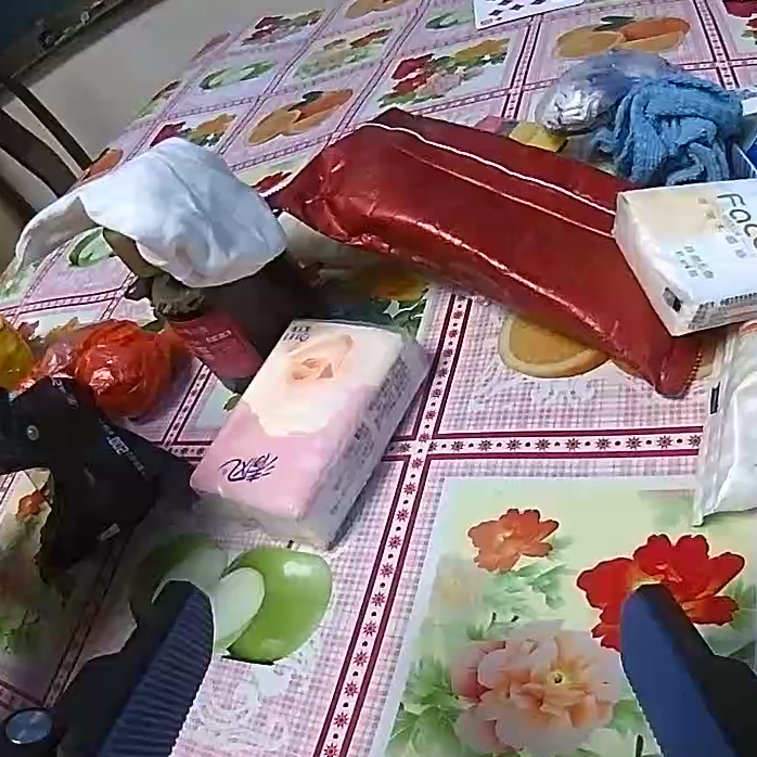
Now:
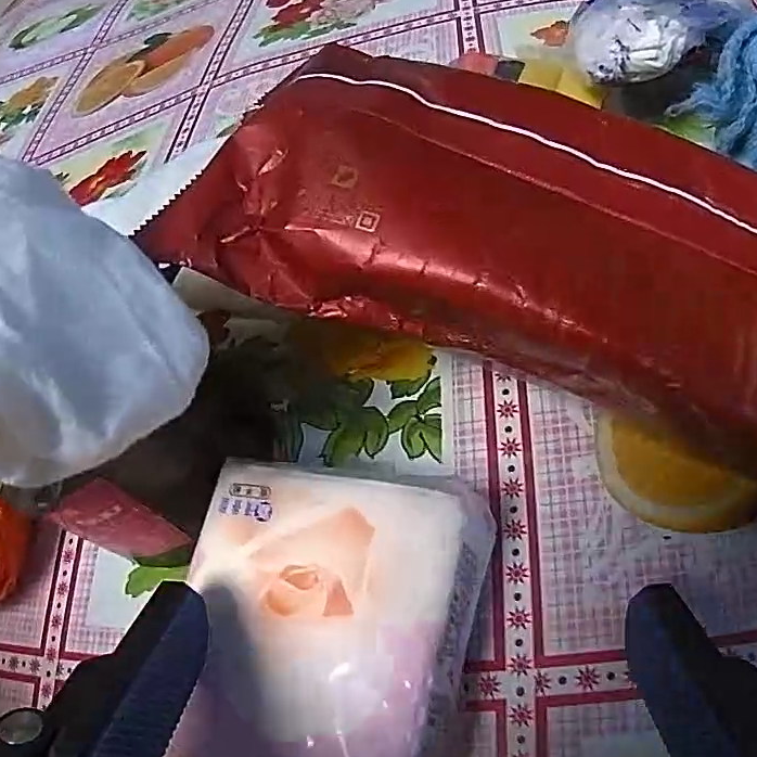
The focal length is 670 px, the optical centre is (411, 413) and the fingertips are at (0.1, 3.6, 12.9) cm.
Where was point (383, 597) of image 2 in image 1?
[349, 371]
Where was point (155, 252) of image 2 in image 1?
[272, 205]
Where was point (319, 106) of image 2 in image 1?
[368, 140]
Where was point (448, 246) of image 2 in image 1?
[413, 208]
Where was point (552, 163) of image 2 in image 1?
[485, 172]
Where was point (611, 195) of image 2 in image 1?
[515, 189]
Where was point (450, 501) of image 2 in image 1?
[396, 335]
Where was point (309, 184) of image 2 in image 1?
[352, 177]
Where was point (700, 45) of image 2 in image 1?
[610, 104]
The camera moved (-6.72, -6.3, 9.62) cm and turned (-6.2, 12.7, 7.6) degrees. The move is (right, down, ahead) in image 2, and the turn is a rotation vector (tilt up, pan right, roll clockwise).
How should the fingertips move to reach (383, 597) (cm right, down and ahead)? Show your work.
In image 1: (349, 371)
Lens distortion: small
With the camera's turn undone = (349, 371) rotated by (6.2, -12.7, -7.6) degrees = (182, 313)
Disparity in y = 313 − 597 = -284 px
Pixels from centre = 313 − 413 = -100 px
Depth = (focal length × move down − pixels from centre × move ahead) / disparity = (670 × (-6.3) − (-100) × 9.62) / (-284) = (-4221 − (-962)) / (-284) = -3259 / (-284) = 11.5 cm
Right of the camera = (x − centre x) × depth / focal length = (383 − 411) × 11.5 / 670 = -0.5 cm
Down from the camera = (y − centre y) × depth / focal length = (597 − 413) × 11.5 / 670 = 3.2 cm
From the fingertips = (right, down, depth) − fingertips = (-0.5, 3.2, 11.5) − (0.1, 3.6, 12.9) = (-0.6, -0.4, -1.4) cm
Is that point where the fingertips would close? yes
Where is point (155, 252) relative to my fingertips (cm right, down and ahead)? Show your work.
In image 1: (272, 205)
Lens distortion: large, but it has little effect on this depth
With the camera's turn undone = (272, 205) rotated by (6.2, -12.7, -7.6) degrees = (61, 135)
Disparity in y = 135 − 252 = -117 px
Pixels from centre = 135 − 413 = -278 px
Depth = (focal length × move down − pixels from centre × move ahead) / disparity = (670 × (-6.3) − (-278) × 9.62) / (-117) = (-4221 − (-2674.36)) / (-117) = -1546.64 / (-117) = 13.2 cm
Right of the camera ≈ -5.4 cm
Down from the camera ≈ -3.4 cm
From the fingertips = (right, down, depth) − fingertips = (-5.4, -3.4, 13.2) − (0.1, 3.6, 12.9) = (-5.5, -7.0, 0.3) cm
Is that point where the fingertips would close? no
